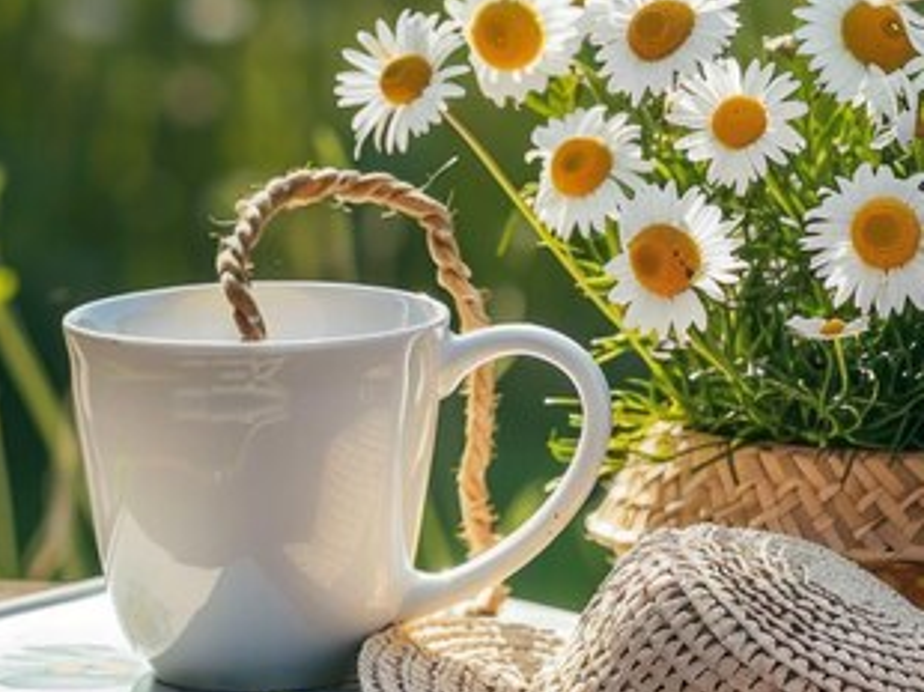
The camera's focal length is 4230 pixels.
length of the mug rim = 3.4 inches
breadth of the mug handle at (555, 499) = 1.5 inches
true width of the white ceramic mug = 3.4 inches
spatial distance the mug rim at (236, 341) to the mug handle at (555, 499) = 3.2 inches
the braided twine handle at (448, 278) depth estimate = 39.5 inches
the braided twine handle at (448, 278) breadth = 2.1 inches
